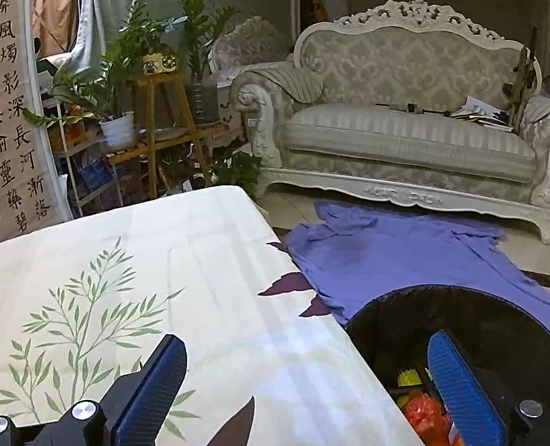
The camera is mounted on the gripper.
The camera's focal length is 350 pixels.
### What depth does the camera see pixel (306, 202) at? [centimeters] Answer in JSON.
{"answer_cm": 184}

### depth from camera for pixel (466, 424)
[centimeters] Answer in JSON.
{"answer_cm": 7}

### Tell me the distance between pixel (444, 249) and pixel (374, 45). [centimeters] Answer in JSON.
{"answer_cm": 139}

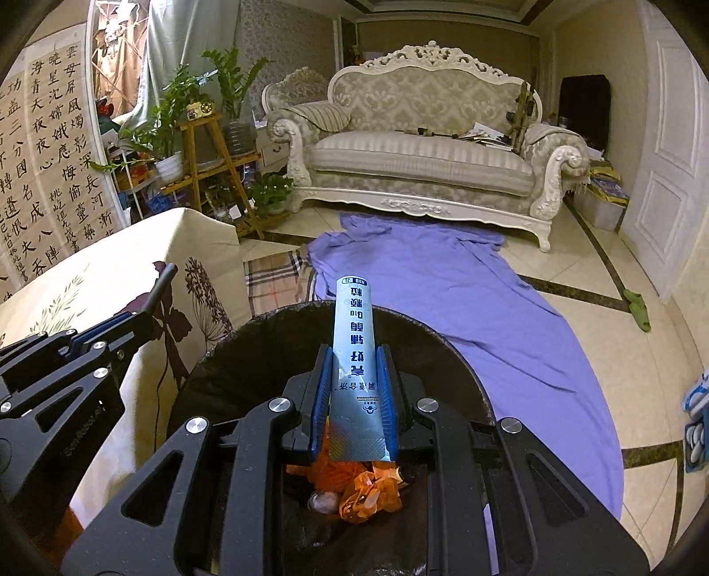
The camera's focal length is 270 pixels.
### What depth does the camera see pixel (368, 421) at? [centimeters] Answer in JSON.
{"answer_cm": 10}

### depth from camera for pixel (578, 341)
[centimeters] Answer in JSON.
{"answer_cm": 81}

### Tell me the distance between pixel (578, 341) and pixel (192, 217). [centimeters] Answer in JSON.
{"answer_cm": 127}

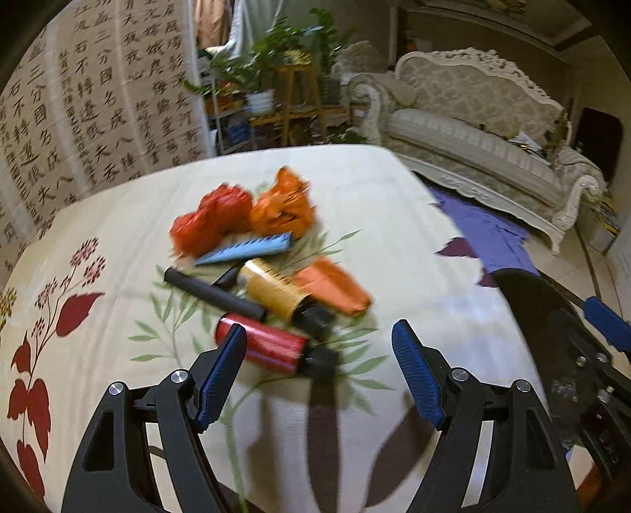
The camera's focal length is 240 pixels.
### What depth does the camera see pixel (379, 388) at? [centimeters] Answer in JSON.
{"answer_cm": 12}

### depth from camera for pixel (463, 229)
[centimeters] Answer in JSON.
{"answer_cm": 117}

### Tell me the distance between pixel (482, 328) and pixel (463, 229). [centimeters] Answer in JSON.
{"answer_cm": 126}

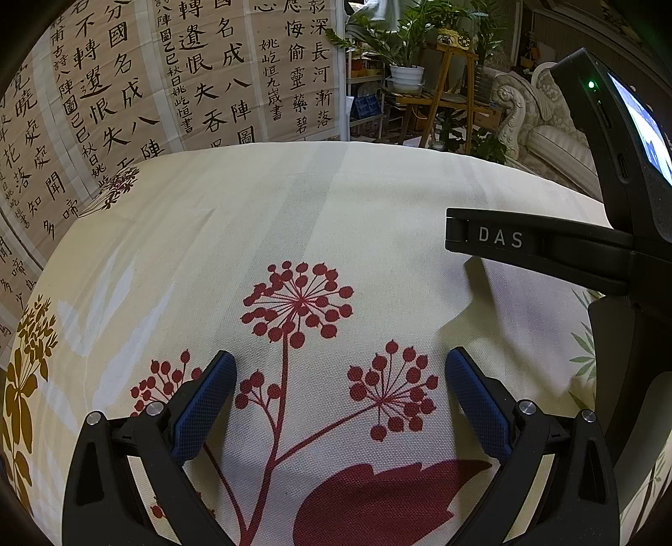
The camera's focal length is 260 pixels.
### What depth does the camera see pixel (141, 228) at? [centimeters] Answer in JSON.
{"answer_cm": 17}

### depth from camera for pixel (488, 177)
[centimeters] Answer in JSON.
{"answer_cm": 21}

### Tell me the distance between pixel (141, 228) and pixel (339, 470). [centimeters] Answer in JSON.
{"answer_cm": 23}

